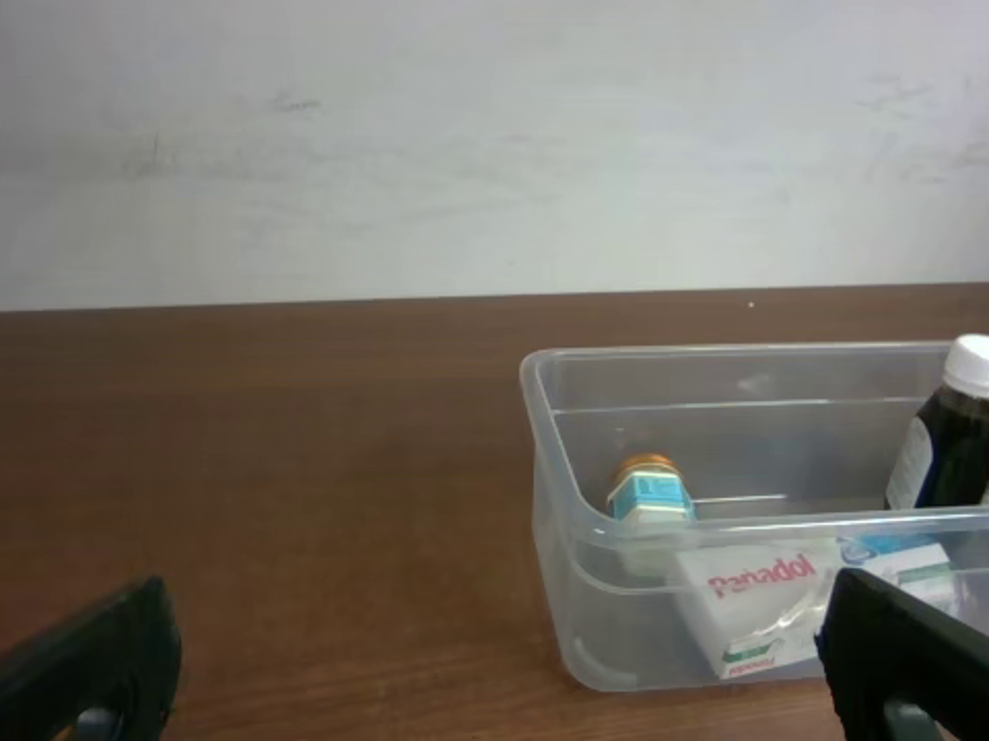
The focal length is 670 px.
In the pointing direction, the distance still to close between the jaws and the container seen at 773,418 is 9.2 inches.
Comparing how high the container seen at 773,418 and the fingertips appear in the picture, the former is higher.
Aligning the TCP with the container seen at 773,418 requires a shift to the right.
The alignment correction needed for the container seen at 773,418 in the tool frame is 5.5 inches right and 4.1 inches down.
